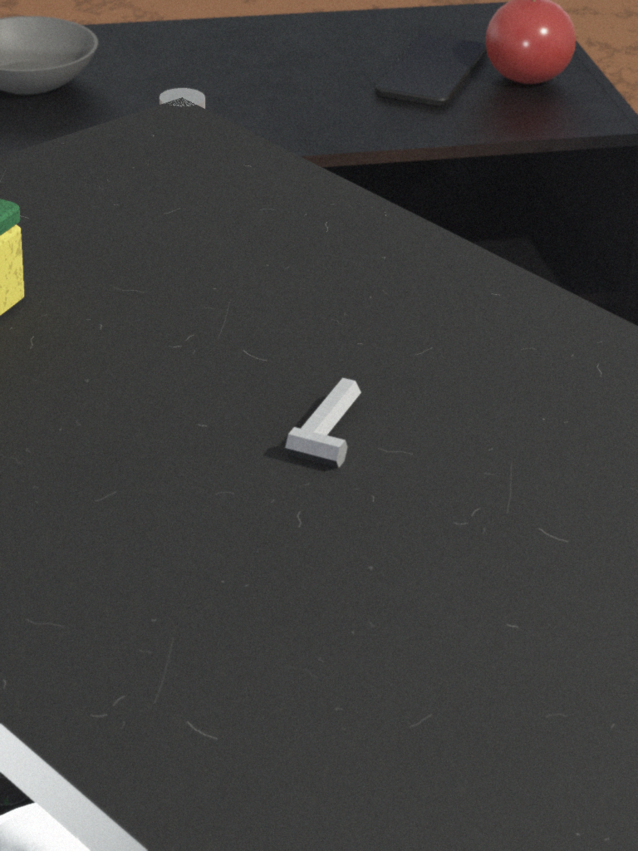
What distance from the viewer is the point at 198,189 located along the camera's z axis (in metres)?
0.695

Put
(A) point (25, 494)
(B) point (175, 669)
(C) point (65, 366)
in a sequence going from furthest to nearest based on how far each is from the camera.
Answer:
(C) point (65, 366)
(A) point (25, 494)
(B) point (175, 669)

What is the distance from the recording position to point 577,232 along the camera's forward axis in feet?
6.653

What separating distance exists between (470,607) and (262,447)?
8.6 centimetres

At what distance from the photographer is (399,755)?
462 mm

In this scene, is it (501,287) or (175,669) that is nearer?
(175,669)

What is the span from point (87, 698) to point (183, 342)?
0.527 ft

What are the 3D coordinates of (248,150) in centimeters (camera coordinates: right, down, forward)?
(-2.4, -9.4, 72.1)

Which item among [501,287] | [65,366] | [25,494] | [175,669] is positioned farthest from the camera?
[501,287]

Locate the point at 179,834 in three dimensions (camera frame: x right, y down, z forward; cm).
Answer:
(-2.9, 8.5, 43.9)

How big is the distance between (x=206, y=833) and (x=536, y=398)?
0.643 feet

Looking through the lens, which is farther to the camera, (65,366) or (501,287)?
(501,287)

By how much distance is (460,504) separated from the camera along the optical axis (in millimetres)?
545

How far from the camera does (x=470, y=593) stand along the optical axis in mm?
513

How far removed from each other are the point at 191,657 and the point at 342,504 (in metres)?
0.074

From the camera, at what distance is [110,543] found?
1.726 feet

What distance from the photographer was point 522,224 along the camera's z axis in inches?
80.23

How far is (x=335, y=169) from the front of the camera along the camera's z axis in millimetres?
2130

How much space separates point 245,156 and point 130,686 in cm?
28.2

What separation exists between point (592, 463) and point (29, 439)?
5.95 inches

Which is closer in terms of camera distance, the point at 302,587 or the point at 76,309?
the point at 302,587

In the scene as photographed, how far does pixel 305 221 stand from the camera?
678 mm

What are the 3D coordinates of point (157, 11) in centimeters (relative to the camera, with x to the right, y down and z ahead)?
(-32.2, -82.6, 419.9)
